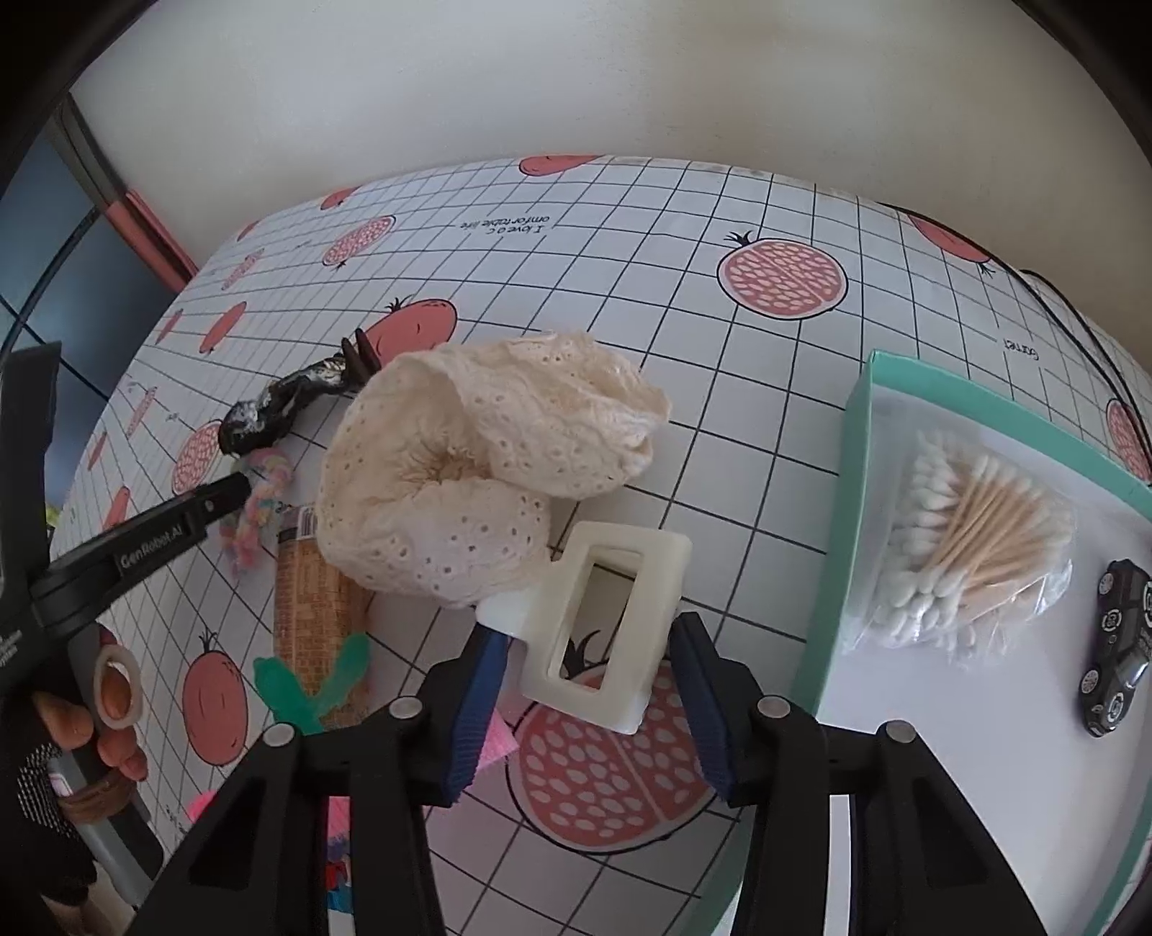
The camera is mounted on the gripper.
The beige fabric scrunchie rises 0.053m from the work surface.
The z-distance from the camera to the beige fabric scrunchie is 0.121m.
